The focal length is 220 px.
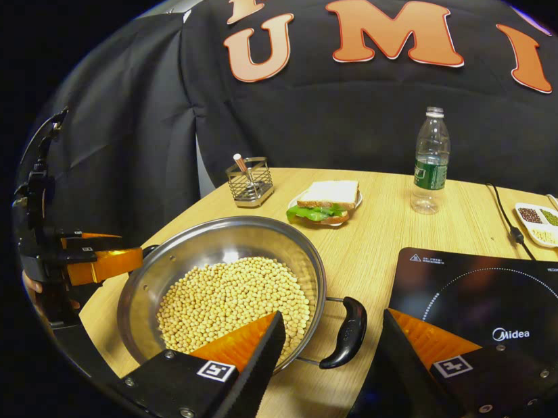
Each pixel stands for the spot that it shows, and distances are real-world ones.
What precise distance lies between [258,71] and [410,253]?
721mm

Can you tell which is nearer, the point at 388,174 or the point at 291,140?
the point at 388,174

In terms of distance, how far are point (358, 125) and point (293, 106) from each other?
226 mm

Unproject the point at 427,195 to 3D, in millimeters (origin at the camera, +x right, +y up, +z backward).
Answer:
(271, 33, -330)

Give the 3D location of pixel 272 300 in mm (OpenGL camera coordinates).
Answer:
(-12, -123, -237)

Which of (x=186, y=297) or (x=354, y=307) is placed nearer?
(x=354, y=307)

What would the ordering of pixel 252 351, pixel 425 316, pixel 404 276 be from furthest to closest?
pixel 404 276
pixel 425 316
pixel 252 351

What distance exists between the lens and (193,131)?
2.521 feet

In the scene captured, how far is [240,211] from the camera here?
49.3 centimetres

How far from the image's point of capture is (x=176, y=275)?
11.36 inches

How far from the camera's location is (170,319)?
0.741 feet

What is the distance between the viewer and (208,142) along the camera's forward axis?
2.644ft

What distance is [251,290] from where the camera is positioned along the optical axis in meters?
0.26

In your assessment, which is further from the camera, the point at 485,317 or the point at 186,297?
the point at 186,297

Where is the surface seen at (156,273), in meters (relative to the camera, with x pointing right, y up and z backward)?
(-0.189, -0.101, -0.270)

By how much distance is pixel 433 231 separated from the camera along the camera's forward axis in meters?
0.30

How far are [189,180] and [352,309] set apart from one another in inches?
33.22

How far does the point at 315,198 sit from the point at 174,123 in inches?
26.88

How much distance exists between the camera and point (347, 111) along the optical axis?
567mm

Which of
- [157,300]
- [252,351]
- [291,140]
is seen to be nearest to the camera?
[252,351]

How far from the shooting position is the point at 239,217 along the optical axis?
314mm

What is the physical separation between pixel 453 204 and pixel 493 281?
0.28m

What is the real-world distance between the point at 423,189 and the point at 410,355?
0.35m
